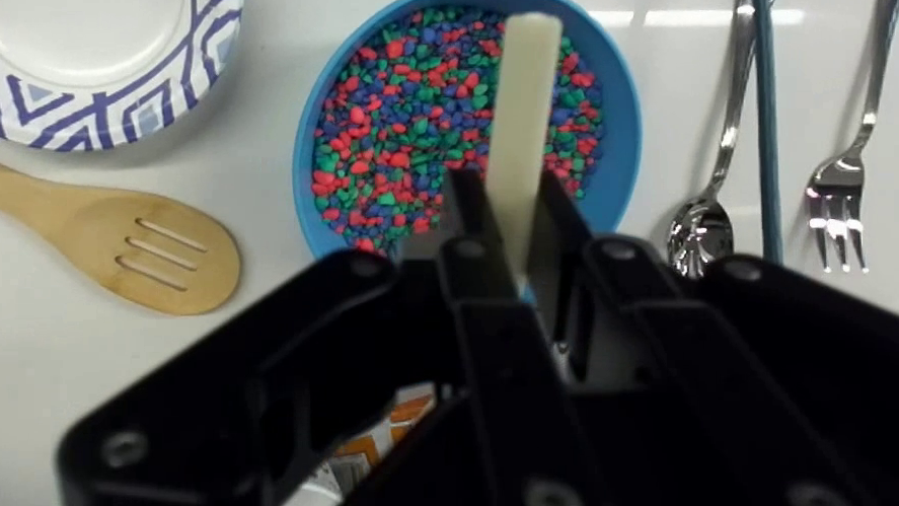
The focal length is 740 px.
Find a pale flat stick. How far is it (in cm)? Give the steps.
Pixel: (527, 89)
Edges: (489, 144), (544, 152)
Size in pixels = √((544 − 489)² + (152 − 144)²) = 56 px
Physical size ≈ 1.1 cm
Distance from the camera = focal length × physical size ÷ size in pixels = 740 × 1.1 ÷ 56 = 14.5 cm
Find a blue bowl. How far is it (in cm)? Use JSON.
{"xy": [626, 118], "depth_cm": 37.4}
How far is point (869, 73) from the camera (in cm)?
47.5
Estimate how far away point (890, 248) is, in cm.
52.1
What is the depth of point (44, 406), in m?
0.410
